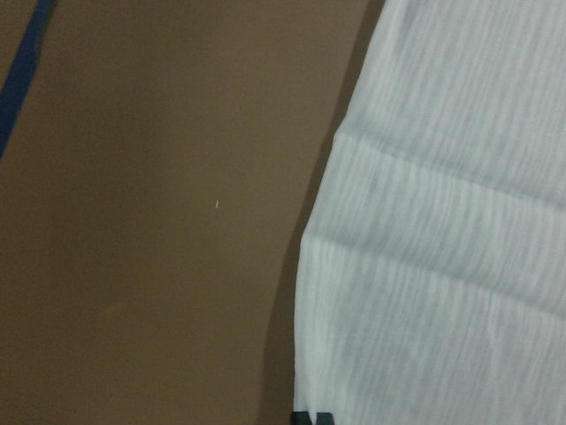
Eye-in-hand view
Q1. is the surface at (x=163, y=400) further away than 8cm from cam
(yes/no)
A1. yes

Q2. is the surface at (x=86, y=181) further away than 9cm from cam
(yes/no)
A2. yes

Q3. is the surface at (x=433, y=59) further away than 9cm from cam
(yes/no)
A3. yes

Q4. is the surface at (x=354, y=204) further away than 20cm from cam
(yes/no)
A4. no

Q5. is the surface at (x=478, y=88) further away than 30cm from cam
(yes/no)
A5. no

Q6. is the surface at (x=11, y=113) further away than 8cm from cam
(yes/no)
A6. yes

